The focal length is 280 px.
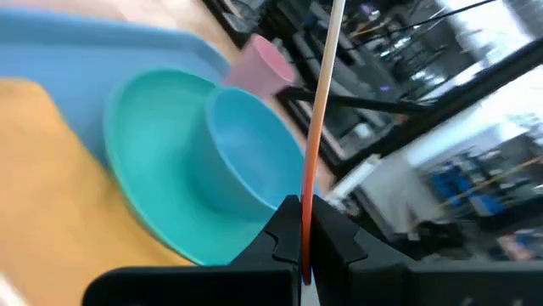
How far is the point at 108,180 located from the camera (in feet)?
0.699

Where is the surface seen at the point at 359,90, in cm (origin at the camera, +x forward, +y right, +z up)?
(111.1, 34.7, 26.5)

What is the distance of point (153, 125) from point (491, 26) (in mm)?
4849

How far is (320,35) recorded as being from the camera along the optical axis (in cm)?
98.5

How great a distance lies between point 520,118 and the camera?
4108 millimetres

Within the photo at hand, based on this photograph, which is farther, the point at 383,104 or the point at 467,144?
the point at 467,144

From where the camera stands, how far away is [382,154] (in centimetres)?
58.2

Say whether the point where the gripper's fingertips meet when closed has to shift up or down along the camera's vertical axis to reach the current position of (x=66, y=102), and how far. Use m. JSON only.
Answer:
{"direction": "up", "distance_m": 0.065}

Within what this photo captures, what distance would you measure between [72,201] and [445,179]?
16.967 feet

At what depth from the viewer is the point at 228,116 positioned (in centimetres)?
30.9

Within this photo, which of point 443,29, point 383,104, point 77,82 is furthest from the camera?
point 443,29

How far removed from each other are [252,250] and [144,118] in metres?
0.253

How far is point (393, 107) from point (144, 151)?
473 millimetres

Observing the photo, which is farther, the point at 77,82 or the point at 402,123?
the point at 402,123

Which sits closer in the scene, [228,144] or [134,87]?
[134,87]

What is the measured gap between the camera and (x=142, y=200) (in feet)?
0.749

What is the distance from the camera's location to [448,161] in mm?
4575

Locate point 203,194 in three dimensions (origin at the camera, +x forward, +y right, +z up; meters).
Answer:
(0.284, -0.073, -0.040)

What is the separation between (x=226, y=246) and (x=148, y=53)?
26.6 cm

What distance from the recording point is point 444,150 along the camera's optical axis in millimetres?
4679

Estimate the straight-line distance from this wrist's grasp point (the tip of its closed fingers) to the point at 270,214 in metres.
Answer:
0.134

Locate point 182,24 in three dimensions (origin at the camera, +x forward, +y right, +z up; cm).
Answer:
(48.3, -16.1, 23.3)

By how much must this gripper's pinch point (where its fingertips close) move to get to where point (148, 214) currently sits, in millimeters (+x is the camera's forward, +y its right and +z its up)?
(115, -113, -29)

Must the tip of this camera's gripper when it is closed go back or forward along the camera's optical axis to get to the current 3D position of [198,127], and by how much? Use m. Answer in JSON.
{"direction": "forward", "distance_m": 0.130}

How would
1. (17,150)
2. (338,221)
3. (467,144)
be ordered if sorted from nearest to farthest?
1. (338,221)
2. (17,150)
3. (467,144)

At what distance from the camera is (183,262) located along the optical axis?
0.197m

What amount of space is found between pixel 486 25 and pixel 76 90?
4.884 metres
